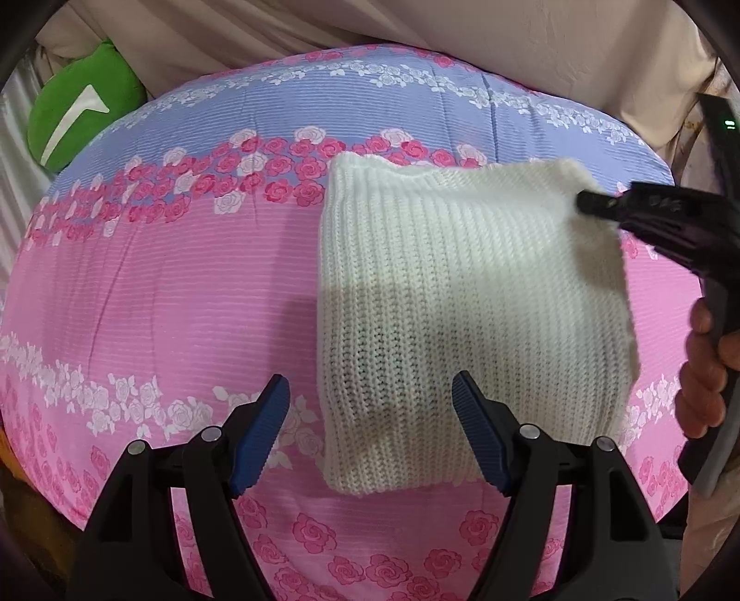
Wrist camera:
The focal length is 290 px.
1. How far away does the spot at pixel (457, 263) sit from the point where this was shot? Reply in plain English.
That's 15.3 centimetres.
2. How far away does the spot at pixel (403, 352) sit from the point where this was shot? Reply in plain English.
That's 14.5 centimetres.
3. How far away does the spot at pixel (556, 369) sit from the point where this was shot? Reply in plain English.
That's 12.8 centimetres.
4. How far away does the spot at pixel (181, 149) sit from the point where this was shot? Reply in plain English.
That's 29.2 centimetres.
5. How far away does the spot at pixel (371, 181) sit from the point where this was shot? Reply in plain English.
That's 18.9 centimetres.
6. How far away does the spot at pixel (546, 244) sit from the point where this was shot? Reply in plain English.
That's 14.9 centimetres.
